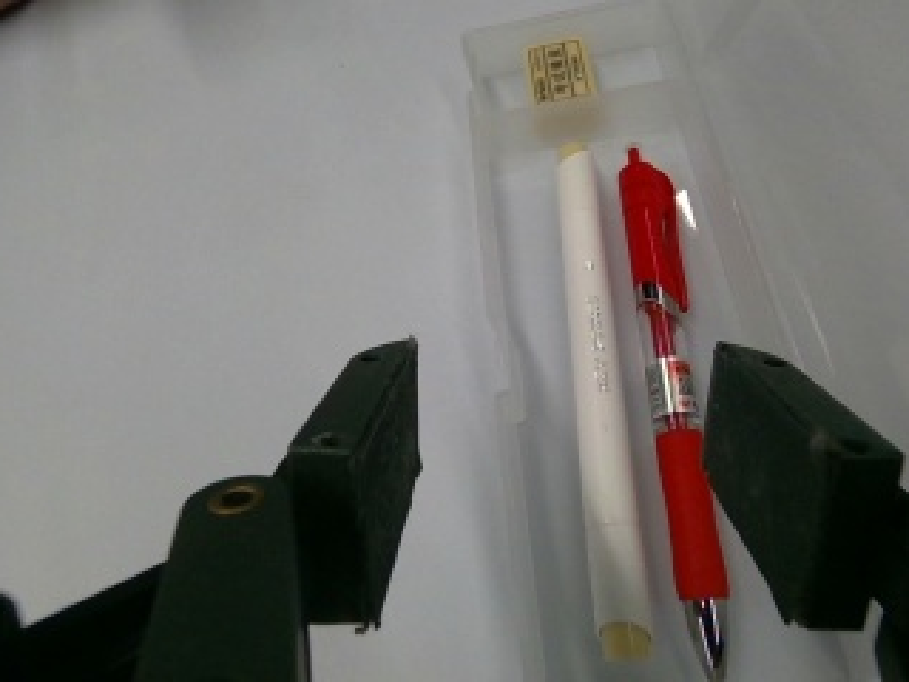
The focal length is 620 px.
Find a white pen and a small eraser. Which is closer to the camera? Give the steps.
White pen: pixel (597, 353), depth ≈ 16.2 cm
Small eraser: pixel (555, 69), depth ≈ 20.9 cm
Compare the depths: 16.2 < 20.9
Closer: white pen
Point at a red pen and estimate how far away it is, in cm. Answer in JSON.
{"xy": [660, 325], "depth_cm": 16.6}
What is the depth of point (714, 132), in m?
0.198
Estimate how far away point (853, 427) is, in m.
0.072
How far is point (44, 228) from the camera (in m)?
0.237
